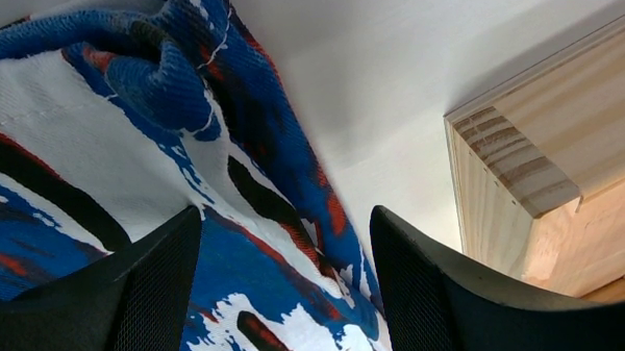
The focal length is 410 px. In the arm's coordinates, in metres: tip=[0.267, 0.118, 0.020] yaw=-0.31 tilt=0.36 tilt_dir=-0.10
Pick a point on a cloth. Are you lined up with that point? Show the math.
Cloth: pixel (126, 106)
Where the gripper would land: (282, 210)
Offset right in the picture ≈ -0.041 m
Offset up in the picture ≈ 0.052 m
Picture right, in the arm's axes = (cos(yaw), sin(yaw)) = (cos(-0.31), sin(-0.31)) = (0.952, -0.305)
Picture up, in the arm's axes = (-sin(yaw), cos(yaw)) = (0.305, 0.952)
Move = offset right · picture right + offset up · picture up = -0.041 · (0.952, -0.305) + 0.052 · (0.305, 0.952) = (-0.023, 0.062) m
New position = tip + move = (0.267, 0.118) + (-0.023, 0.062) = (0.244, 0.180) m
Length of the move = √((-0.023)² + 0.062²) = 0.066 m
Lined up (within 0.02 m)? 0.066 ≥ 0.02, so no
